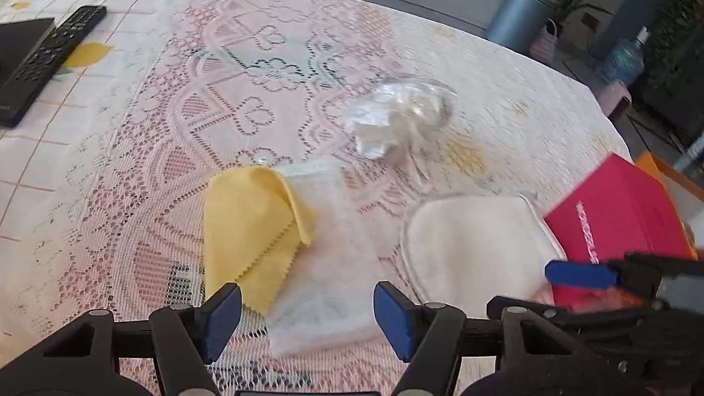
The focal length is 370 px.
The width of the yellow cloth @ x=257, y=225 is 7.3 centimetres.
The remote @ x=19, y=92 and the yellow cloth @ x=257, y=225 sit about 28.1 centimetres from each other.
